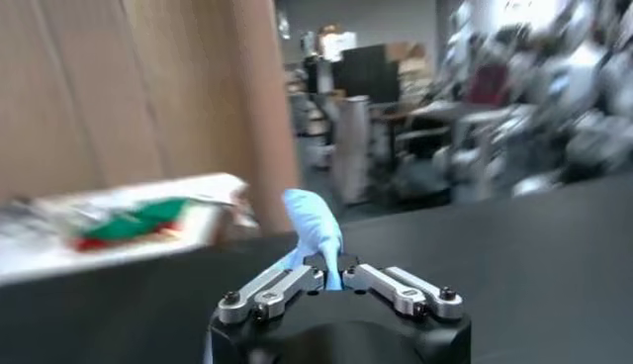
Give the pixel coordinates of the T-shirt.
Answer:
(316, 229)

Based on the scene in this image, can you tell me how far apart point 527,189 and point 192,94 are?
2.060m

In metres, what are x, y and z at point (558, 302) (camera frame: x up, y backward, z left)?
(-0.148, -0.399, -0.300)

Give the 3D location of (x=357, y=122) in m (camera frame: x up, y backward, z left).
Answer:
(0.470, -2.519, -0.315)

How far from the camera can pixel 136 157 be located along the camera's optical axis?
173.0 centimetres

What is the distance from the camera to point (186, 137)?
1.711 meters

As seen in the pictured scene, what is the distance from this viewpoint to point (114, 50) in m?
1.537

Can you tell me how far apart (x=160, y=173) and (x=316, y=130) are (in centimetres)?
437.4

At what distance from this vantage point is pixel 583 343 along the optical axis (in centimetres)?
34.1

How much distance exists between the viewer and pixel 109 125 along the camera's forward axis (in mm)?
1715

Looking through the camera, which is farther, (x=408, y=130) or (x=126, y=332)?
(x=408, y=130)

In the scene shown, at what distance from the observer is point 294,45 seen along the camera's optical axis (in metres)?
6.637

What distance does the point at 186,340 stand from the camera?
416mm

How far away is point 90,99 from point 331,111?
237.4 cm

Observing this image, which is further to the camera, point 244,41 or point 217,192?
point 244,41

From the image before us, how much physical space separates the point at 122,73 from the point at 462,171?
8.803ft

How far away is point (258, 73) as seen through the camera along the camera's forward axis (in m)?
1.596
